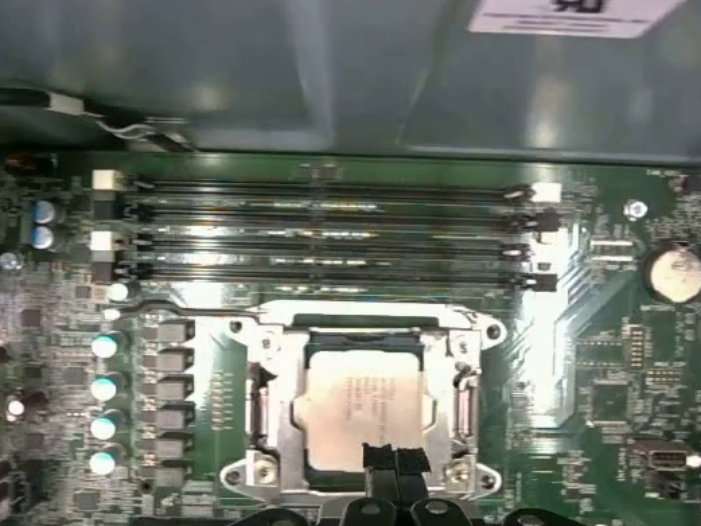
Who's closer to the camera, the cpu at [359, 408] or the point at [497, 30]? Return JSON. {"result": "point at [497, 30]"}
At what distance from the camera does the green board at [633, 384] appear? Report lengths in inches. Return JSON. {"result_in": 7.8}
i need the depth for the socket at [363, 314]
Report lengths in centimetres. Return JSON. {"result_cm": 19.5}
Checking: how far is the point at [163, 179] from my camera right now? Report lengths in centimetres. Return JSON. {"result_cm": 19.4}
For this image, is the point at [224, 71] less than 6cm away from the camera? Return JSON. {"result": false}
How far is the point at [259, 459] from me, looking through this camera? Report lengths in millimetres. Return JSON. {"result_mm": 192}
